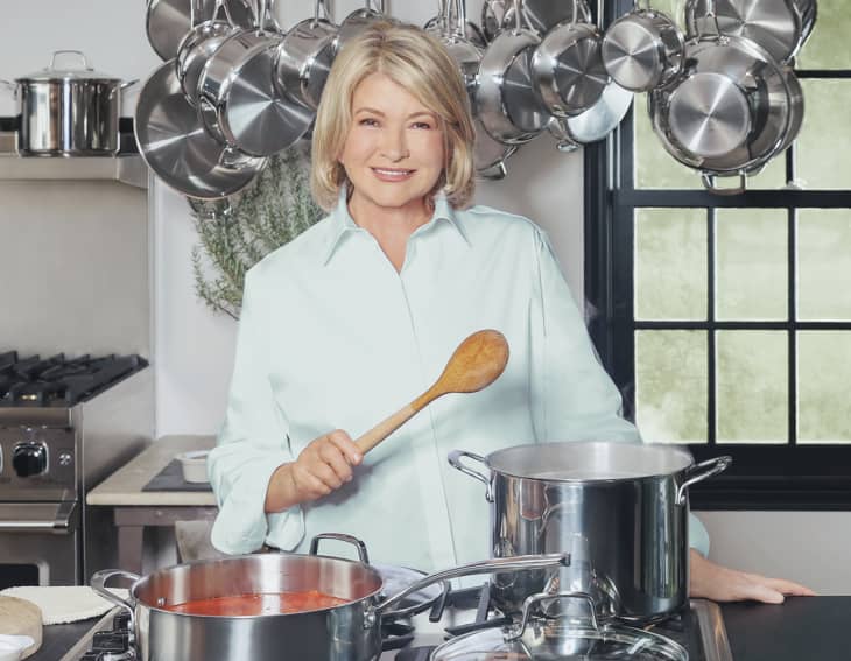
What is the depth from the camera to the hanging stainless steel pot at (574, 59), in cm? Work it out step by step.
Edge pixels: (573, 0), (592, 107)
Actual span across the view ≈ 20.9 cm
Apparent span = √((592 - 573)² + (107 - 0)²) = 109 px
Focal length ≈ 1260 px
Depth = focal length · actual span / apparent span = 1260 · 20.9 / 109 = 241.6 cm
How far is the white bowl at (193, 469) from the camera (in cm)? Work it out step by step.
Edge pixels: (194, 451), (194, 483)
Actual span across the view ≈ 7.1 cm
Apparent span = 483 - 451 = 32 px
Depth = focal length · actual span / apparent span = 1260 · 7.1 / 32 = 279.6 cm
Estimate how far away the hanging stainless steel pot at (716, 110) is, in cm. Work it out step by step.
Edge pixels: (769, 57), (682, 165)
Actual span across the view ≈ 23.6 cm
Apparent span = √((769 - 682)² + (165 - 57)²) = 139 px
Depth = focal length · actual span / apparent span = 1260 · 23.6 / 139 = 213.9 cm
